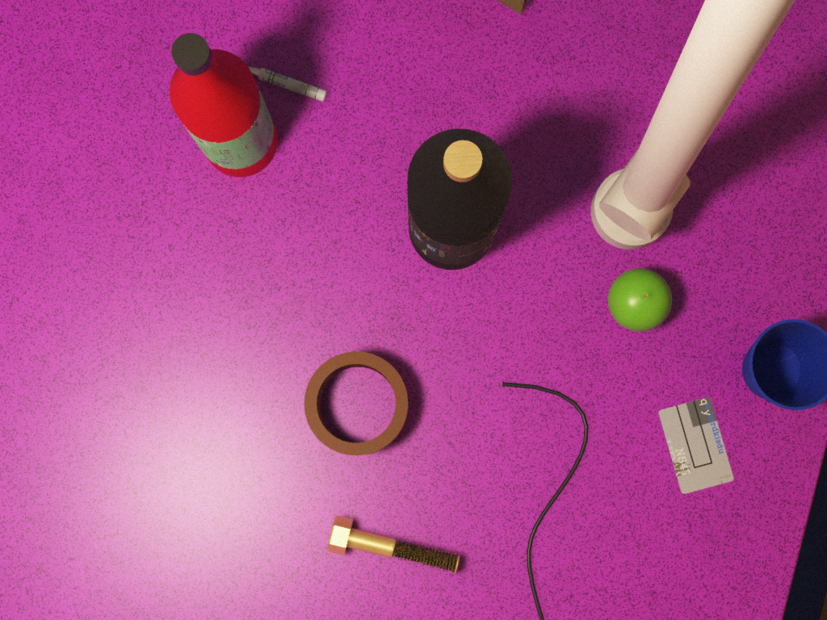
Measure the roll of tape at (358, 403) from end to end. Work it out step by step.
Real span: about 10.0 cm
Endpoints: (304, 403), (408, 403)
Span in pixels = 408 - 304 = 104 px
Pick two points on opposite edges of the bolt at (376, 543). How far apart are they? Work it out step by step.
Real span: about 12.7 cm
Endpoints: (330, 532), (457, 564)
Span in pixels = sqrt((457 - 330)^2 + (564 - 532)^2) = 131 px
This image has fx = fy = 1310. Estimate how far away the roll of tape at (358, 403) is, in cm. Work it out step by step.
Depth = focal length * real span / span in pixels = 1310 * 10.0 / 104 = 126.0 cm
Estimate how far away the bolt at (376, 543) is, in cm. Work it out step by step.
Depth = focal length * real span / span in pixels = 1310 * 12.7 / 131 = 127.0 cm
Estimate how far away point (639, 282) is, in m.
1.265
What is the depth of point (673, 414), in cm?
130.5
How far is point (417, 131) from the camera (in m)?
1.337
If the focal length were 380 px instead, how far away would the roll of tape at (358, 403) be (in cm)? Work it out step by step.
Depth = focal length * real span / span in pixels = 380 * 10.0 / 104 = 36.5 cm
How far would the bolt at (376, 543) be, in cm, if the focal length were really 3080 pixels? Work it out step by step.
Depth = focal length * real span / span in pixels = 3080 * 12.7 / 131 = 298.6 cm
